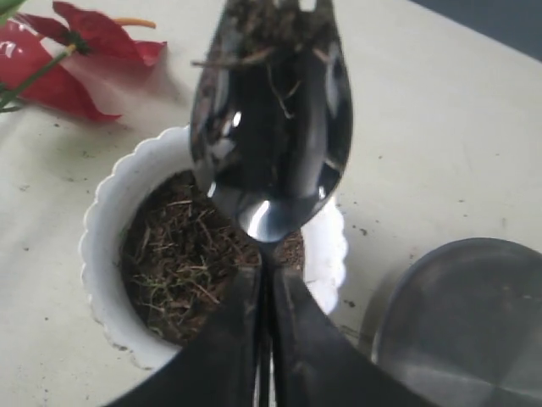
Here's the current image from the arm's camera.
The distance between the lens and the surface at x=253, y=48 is 10 centimeters.
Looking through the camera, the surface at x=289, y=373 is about 7 centimeters away.
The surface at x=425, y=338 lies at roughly 29 centimeters from the camera.
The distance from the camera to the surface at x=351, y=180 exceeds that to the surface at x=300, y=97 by 22 centimeters.
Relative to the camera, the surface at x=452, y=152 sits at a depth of 35 centimeters.
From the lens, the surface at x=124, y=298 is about 20 centimeters away.
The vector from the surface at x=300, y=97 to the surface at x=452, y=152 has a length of 29 centimeters.
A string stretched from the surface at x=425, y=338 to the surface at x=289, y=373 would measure 26 centimeters.
